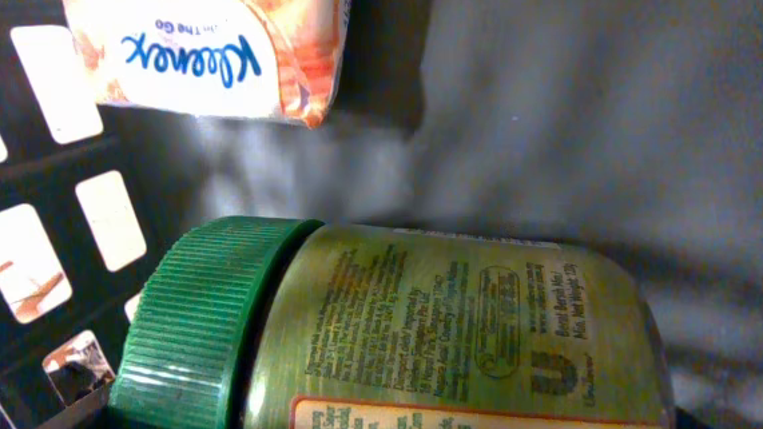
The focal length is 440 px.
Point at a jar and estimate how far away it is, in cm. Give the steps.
Position in the image: (479, 342)
Edges: (127, 340), (659, 340)
Size in pixels = 659 - 127 = 532 px
Real size ~ 9.0 cm
Depth = focal length * real size / size in pixels = 440 * 9.0 / 532 = 7.4 cm
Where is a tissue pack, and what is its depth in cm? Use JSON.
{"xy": [199, 48], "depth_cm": 8.4}
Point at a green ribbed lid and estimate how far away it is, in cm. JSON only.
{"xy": [199, 334], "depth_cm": 7.3}
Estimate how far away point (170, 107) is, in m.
0.092
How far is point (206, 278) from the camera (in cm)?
7.9
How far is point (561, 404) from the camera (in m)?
0.063
